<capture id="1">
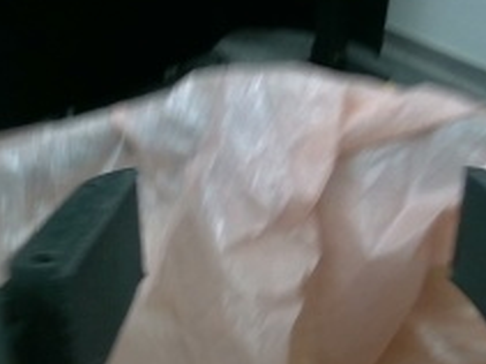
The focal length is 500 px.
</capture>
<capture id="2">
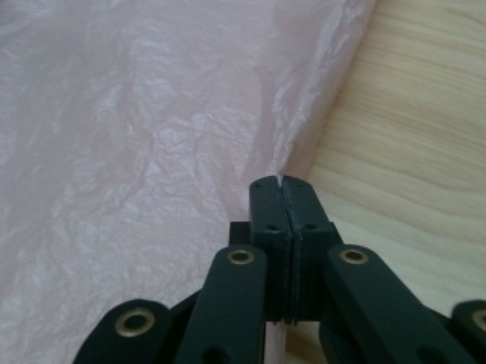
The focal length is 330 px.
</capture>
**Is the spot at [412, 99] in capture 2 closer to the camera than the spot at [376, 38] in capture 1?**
Yes.

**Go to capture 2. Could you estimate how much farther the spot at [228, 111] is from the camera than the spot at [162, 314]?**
About 0.11 m.

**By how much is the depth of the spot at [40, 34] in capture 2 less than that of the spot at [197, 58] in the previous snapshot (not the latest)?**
1.42 m.

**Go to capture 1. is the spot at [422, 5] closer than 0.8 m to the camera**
No.

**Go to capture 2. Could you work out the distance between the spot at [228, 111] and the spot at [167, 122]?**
About 0.03 m.

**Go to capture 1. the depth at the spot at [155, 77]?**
About 1.57 m.

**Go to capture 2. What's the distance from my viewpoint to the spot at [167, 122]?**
About 0.17 m.

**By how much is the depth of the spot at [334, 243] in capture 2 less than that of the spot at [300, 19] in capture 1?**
1.59 m.

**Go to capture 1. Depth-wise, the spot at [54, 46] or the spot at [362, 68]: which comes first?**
The spot at [54, 46].

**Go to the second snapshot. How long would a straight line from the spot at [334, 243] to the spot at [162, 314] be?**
About 0.04 m.

